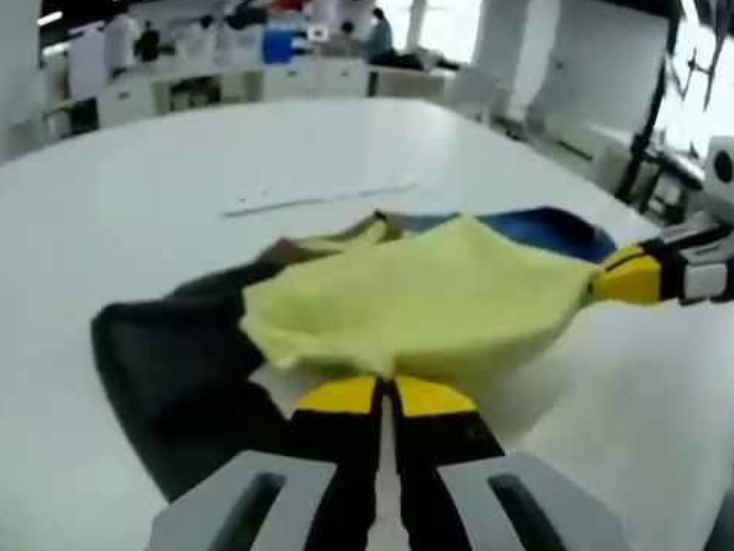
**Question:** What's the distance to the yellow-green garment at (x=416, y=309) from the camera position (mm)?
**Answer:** I'd say 151 mm.

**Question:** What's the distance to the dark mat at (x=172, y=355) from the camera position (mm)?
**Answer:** I'd say 187 mm.

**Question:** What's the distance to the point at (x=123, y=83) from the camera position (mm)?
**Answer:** I'd say 1320 mm.

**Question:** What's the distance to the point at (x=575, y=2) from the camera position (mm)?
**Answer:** I'd say 2611 mm.

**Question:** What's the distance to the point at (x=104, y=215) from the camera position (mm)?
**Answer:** I'd say 321 mm.

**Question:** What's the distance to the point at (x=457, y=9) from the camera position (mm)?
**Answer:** I'd say 3759 mm.

